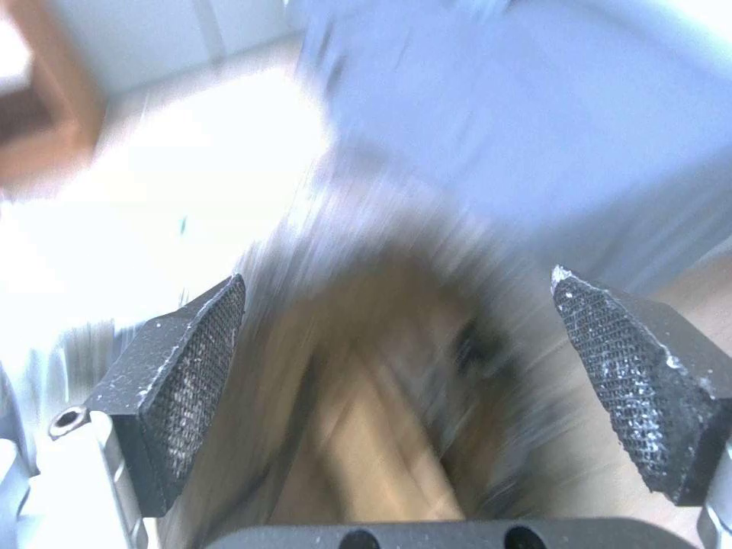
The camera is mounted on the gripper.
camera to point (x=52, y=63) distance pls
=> 1210 millimetres.
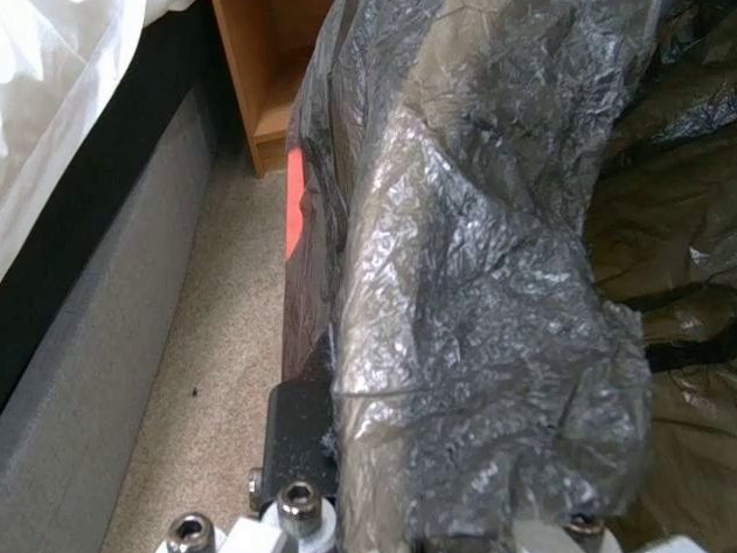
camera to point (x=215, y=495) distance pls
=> 630 millimetres.
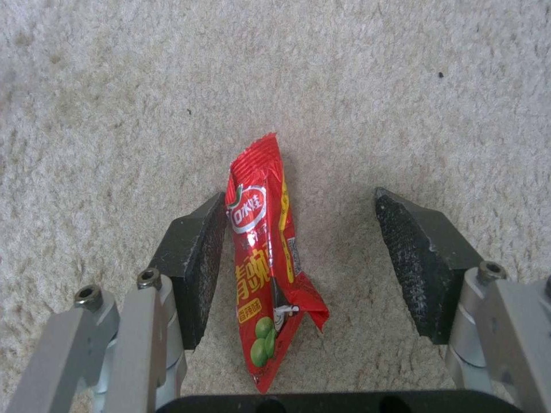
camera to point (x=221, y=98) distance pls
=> 142 millimetres.
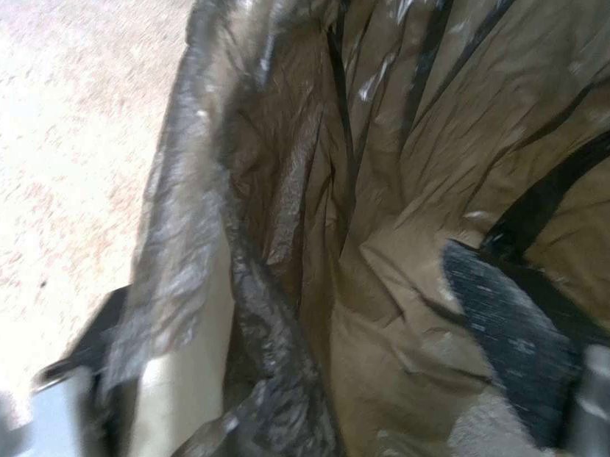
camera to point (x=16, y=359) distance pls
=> 301 millimetres.
